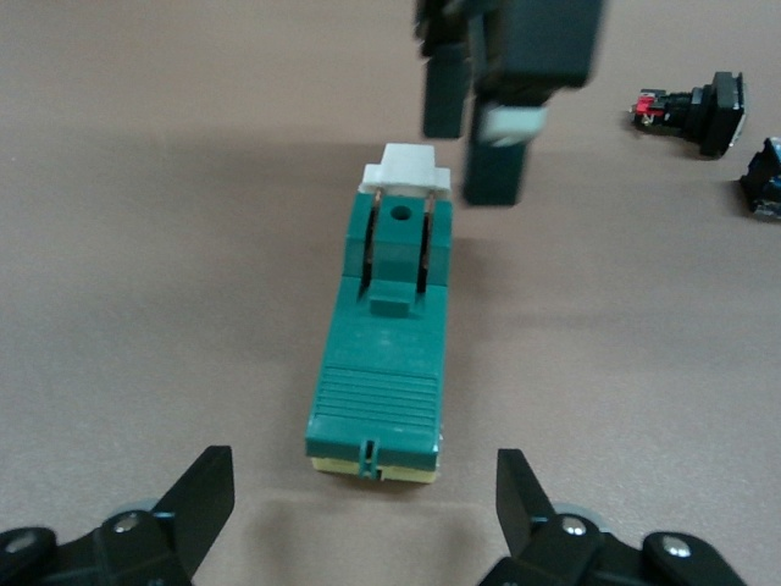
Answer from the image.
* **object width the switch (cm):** 4.2
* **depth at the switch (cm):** 17.4
